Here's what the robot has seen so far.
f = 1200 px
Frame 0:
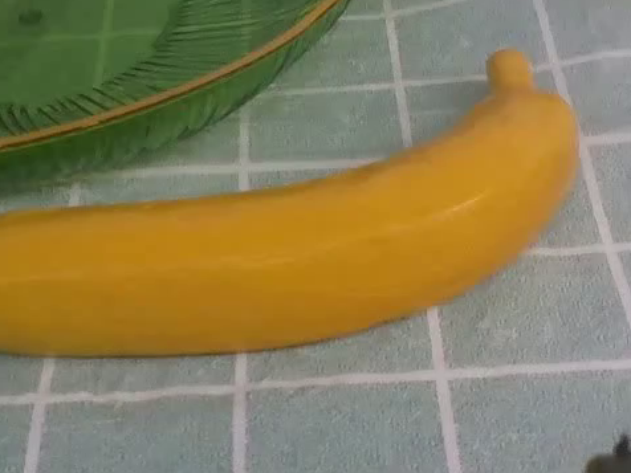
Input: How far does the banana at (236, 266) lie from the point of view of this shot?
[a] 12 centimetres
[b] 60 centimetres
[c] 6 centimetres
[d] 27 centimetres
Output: [d] 27 centimetres
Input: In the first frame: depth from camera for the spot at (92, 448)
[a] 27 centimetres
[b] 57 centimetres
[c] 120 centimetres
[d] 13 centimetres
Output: [a] 27 centimetres
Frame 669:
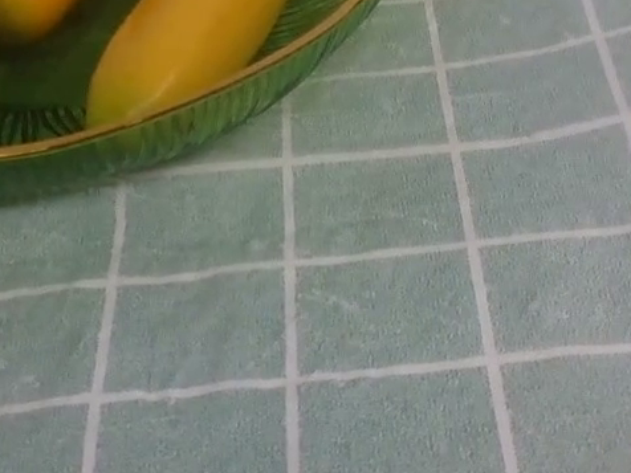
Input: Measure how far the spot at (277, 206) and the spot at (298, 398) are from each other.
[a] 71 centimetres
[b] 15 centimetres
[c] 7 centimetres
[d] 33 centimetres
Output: [c] 7 centimetres
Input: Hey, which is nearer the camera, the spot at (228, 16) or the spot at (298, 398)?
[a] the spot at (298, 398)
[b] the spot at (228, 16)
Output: [a] the spot at (298, 398)
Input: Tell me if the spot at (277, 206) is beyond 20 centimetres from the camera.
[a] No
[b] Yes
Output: [b] Yes
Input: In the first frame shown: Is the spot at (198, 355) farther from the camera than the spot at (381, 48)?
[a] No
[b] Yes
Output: [a] No
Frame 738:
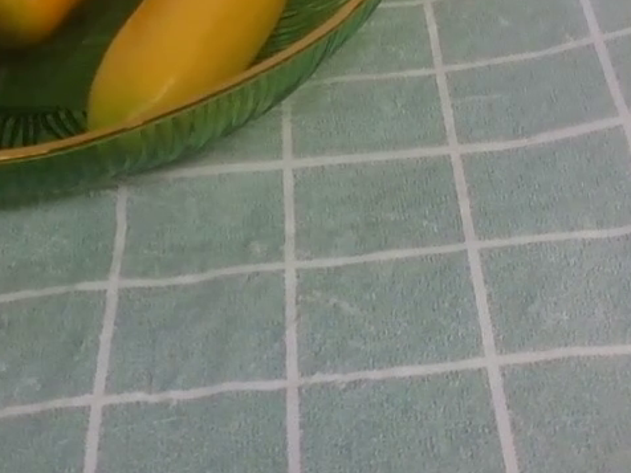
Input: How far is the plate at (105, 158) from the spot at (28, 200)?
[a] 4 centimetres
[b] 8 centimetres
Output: [a] 4 centimetres
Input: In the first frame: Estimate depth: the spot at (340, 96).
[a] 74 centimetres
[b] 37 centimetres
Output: [b] 37 centimetres
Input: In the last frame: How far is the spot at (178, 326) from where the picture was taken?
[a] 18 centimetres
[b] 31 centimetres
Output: [b] 31 centimetres
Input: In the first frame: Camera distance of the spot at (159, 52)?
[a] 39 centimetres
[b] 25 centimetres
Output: [a] 39 centimetres
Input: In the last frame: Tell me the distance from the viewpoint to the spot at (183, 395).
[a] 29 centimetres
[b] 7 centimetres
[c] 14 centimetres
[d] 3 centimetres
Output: [a] 29 centimetres
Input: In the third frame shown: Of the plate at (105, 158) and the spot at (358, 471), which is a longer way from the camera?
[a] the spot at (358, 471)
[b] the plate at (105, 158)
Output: [b] the plate at (105, 158)
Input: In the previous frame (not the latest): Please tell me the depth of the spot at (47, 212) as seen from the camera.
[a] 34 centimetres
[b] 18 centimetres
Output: [a] 34 centimetres
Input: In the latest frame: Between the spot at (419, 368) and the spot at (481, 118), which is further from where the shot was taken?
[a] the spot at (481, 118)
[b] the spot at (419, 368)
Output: [a] the spot at (481, 118)
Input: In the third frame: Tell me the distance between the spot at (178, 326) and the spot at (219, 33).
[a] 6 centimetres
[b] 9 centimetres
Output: [b] 9 centimetres
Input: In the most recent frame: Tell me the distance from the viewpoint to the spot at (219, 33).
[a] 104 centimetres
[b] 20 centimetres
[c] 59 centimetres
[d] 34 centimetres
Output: [d] 34 centimetres
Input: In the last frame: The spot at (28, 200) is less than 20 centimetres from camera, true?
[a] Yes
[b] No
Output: [b] No
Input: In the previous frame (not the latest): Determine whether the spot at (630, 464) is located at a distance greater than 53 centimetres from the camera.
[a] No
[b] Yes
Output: [a] No
